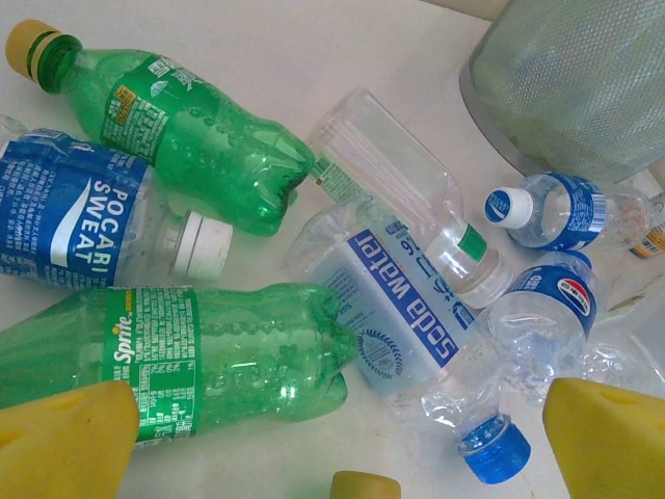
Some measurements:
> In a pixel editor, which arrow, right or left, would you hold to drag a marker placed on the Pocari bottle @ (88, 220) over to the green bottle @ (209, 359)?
right
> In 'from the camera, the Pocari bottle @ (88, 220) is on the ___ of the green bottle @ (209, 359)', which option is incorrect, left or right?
right
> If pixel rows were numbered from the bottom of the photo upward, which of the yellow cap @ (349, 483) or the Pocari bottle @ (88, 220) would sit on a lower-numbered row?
the yellow cap
